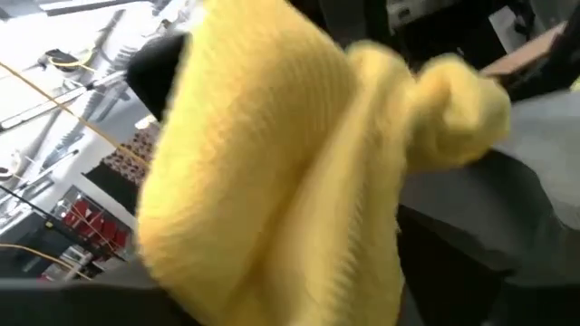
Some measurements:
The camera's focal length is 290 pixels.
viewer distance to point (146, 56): 146 millimetres.
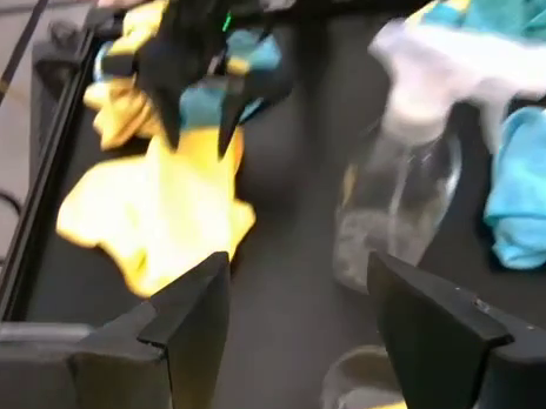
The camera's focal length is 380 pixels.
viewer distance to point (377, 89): 509 millimetres.
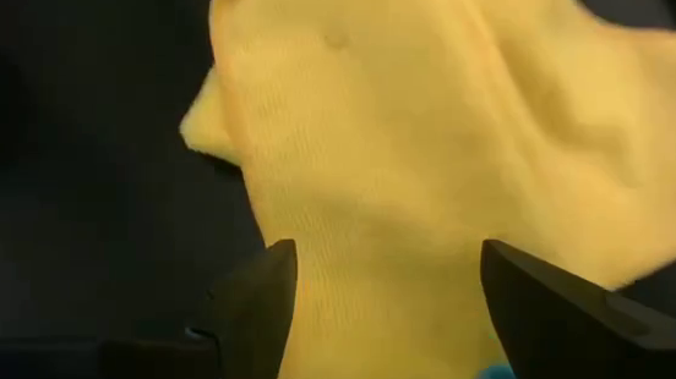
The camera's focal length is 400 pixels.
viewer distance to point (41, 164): 161 millimetres.
